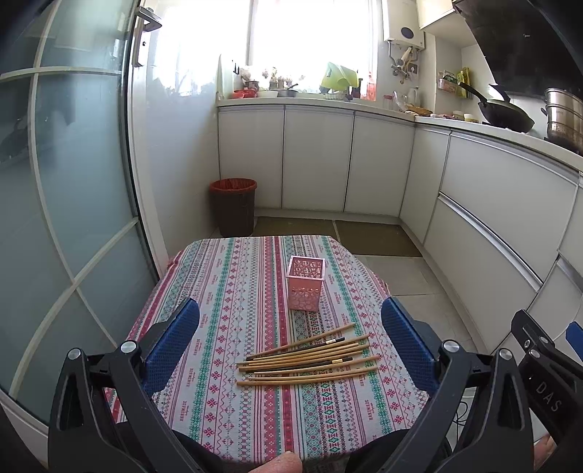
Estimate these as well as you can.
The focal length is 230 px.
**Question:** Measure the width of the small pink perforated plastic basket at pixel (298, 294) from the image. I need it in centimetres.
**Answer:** 6.9

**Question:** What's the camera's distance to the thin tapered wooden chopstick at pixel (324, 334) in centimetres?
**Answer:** 43.2

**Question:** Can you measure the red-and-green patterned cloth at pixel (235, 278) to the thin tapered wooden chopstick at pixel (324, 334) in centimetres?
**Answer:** 27.9

